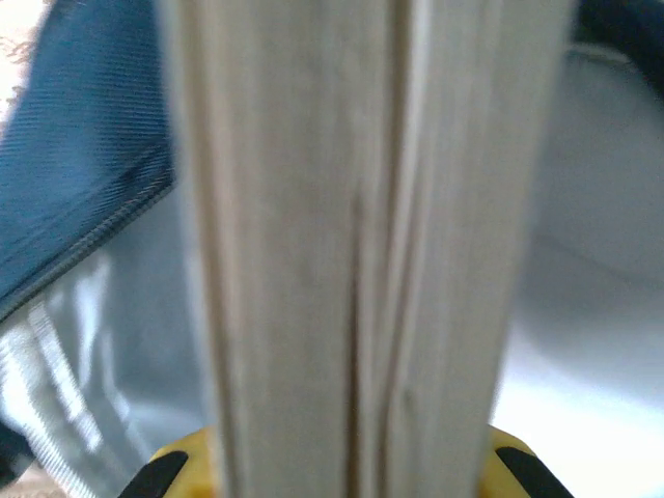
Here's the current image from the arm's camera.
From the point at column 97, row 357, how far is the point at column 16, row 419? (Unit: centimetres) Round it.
3 centimetres.

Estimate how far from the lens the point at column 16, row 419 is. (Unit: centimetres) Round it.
13 centimetres.

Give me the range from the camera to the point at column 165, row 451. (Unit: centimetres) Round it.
6 centimetres.

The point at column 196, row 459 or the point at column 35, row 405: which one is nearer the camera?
The point at column 196, row 459.

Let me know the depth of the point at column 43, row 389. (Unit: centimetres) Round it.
13 centimetres.

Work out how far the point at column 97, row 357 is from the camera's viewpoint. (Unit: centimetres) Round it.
14 centimetres.

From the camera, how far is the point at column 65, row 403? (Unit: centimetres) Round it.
14 centimetres.

